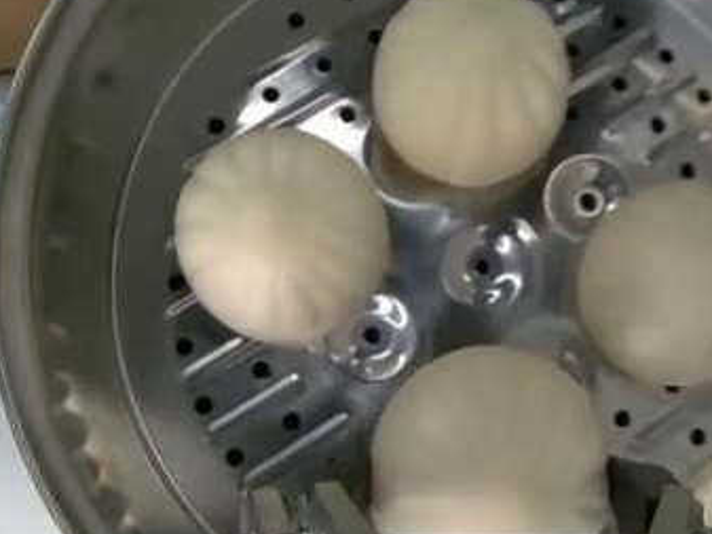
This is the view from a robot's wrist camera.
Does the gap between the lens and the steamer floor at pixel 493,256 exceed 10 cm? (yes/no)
Yes.

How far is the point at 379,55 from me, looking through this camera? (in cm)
26.1 cm.

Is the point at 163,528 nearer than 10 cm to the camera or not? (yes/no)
No.

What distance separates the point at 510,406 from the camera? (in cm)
22.3 cm.

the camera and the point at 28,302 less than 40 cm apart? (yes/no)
Yes.

